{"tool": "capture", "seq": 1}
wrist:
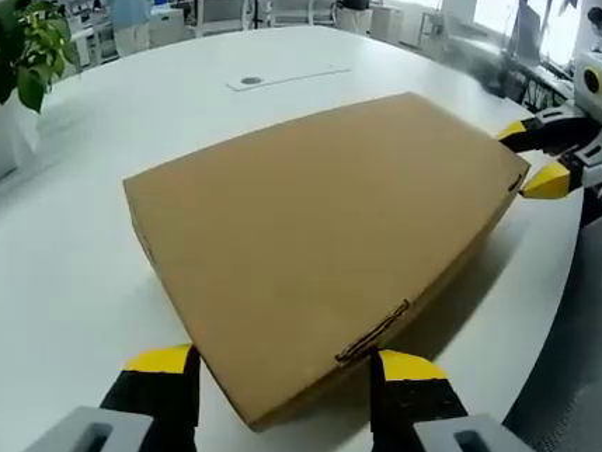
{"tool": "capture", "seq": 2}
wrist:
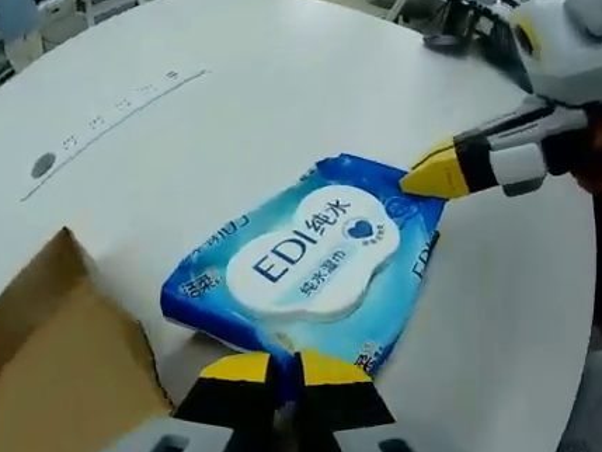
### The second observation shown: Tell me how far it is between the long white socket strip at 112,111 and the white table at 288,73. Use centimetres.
~23.7cm

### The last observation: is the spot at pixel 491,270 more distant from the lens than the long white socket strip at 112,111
No

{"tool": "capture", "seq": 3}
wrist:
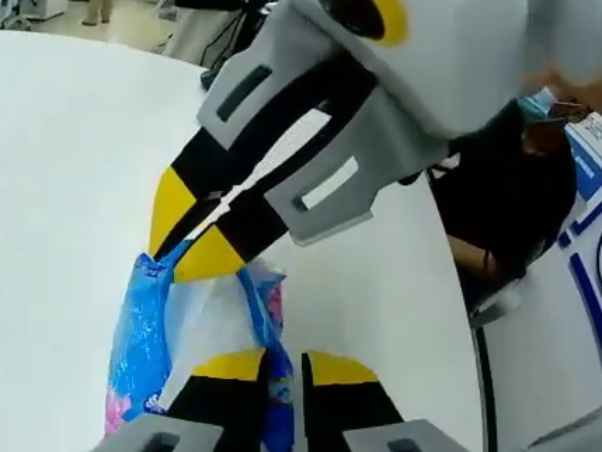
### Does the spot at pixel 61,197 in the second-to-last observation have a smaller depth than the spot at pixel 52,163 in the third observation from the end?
Yes

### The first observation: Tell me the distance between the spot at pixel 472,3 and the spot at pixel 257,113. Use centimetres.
~468.1cm

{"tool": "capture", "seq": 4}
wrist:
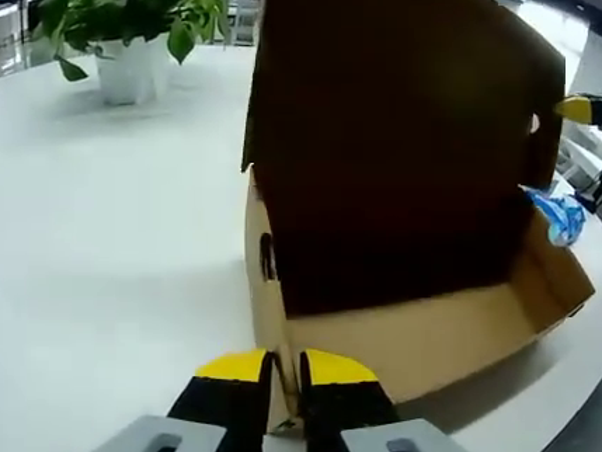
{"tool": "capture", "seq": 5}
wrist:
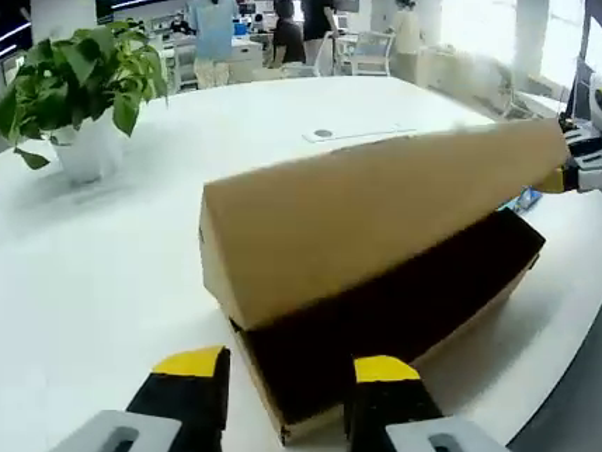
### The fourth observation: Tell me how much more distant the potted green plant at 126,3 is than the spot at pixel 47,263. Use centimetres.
~7.6cm

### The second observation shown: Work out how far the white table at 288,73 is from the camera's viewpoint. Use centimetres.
~35.3cm

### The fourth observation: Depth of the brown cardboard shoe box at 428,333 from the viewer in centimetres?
~21.0cm

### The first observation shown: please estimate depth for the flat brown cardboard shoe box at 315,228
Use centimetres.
~13.6cm

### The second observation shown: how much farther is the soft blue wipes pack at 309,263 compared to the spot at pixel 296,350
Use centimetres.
~3.6cm

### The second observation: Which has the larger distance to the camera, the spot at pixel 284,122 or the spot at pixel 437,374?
The spot at pixel 284,122

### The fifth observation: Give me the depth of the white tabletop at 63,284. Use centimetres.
~27.5cm

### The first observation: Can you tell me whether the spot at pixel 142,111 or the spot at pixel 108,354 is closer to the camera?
The spot at pixel 108,354

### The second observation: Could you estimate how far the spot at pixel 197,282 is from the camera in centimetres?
~13.6cm

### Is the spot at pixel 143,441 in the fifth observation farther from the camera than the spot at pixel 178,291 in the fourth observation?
No

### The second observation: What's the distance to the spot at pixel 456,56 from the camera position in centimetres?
~46.3cm

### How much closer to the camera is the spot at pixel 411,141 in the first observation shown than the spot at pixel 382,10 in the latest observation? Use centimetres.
434.1cm

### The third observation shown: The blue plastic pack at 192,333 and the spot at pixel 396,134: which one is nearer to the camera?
The spot at pixel 396,134

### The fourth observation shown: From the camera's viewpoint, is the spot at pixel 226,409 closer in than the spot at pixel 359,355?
Yes

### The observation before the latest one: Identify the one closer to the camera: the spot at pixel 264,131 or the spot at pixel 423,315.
The spot at pixel 264,131

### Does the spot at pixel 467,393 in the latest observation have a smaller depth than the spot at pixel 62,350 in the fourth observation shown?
No

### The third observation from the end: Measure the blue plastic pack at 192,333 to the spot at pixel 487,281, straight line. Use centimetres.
~82.2cm

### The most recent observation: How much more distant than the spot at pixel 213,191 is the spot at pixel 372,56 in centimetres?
~258.5cm

